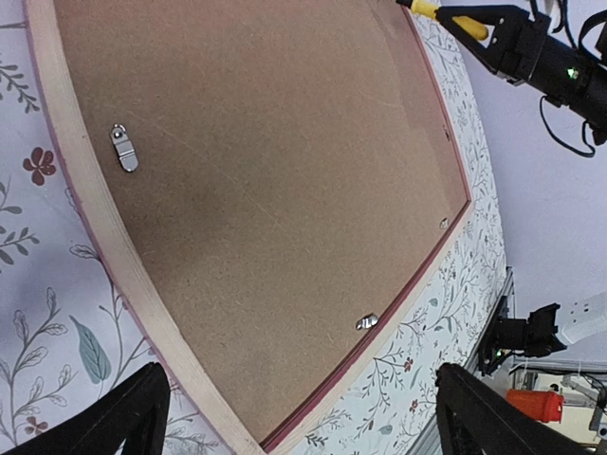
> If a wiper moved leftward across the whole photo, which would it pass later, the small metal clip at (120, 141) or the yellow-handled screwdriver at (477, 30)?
the small metal clip
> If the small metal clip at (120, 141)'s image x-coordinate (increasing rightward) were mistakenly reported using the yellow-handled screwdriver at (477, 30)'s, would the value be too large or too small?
too large
